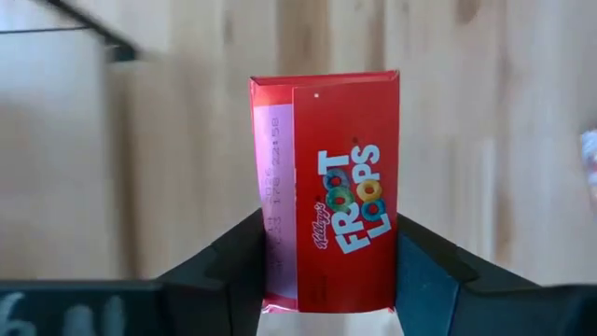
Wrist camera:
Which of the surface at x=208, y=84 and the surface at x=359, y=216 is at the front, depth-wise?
The surface at x=359, y=216.
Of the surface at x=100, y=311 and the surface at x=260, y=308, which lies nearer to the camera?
The surface at x=100, y=311.
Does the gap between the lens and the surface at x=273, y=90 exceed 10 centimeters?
No.
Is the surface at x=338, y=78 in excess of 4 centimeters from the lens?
Yes.
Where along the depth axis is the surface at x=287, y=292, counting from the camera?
8.6 centimeters.
